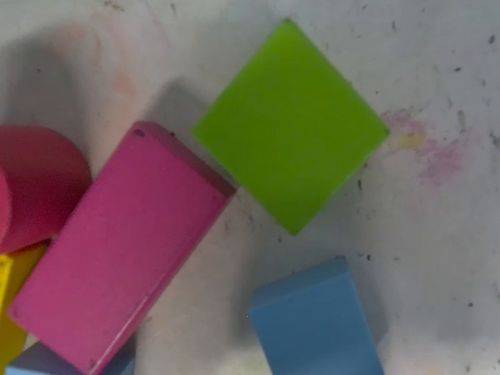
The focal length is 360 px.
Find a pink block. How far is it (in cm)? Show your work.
Position in the image: (155, 200)
Endpoints: (72, 214), (168, 283)
Span in pixels = √((168 - 72)² + (283 - 214)²) = 118 px
True span ≈ 2.8 cm
Depth = focal length × true span / span in pixels = 360 × 2.8 / 118 = 8.5 cm
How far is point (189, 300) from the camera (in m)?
0.11
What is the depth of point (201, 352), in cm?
11.3
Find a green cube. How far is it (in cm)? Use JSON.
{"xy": [288, 128], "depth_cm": 7.5}
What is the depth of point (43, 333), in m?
0.10
